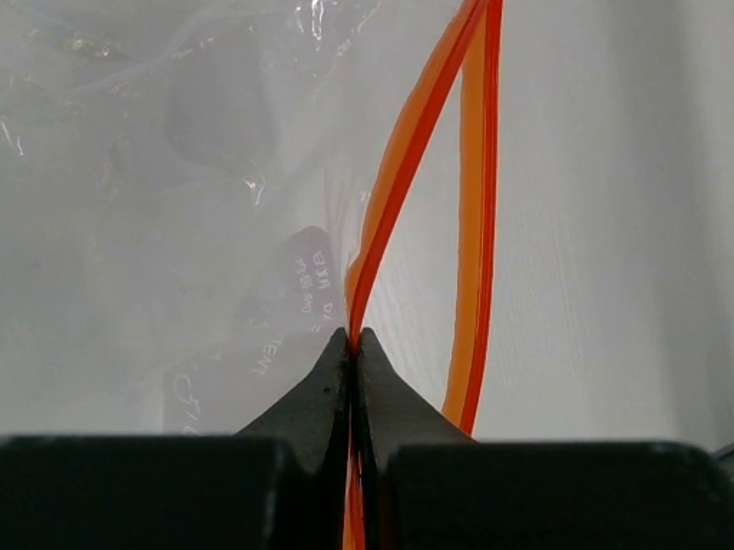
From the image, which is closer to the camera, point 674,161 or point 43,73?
point 43,73

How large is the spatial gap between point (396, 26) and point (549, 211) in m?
0.15

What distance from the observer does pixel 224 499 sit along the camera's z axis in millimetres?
32

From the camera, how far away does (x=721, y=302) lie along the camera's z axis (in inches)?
16.39

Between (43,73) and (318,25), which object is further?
(318,25)

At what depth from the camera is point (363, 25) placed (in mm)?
309

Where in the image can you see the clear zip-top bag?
[111, 139]

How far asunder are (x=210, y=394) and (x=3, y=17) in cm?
20.8

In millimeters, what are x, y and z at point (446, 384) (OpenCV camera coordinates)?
(49, 68, 349)

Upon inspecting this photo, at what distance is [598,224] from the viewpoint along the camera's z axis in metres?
0.37

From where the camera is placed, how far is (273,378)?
1.026 feet

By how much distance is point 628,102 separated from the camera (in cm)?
37.1

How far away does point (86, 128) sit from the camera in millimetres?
270

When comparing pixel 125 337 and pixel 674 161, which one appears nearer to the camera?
pixel 125 337

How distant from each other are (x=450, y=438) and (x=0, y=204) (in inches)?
10.49

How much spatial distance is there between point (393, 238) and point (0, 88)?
8.29 inches

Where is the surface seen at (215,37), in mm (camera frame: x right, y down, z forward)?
(-78, -122, 285)

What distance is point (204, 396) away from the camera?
0.30 m
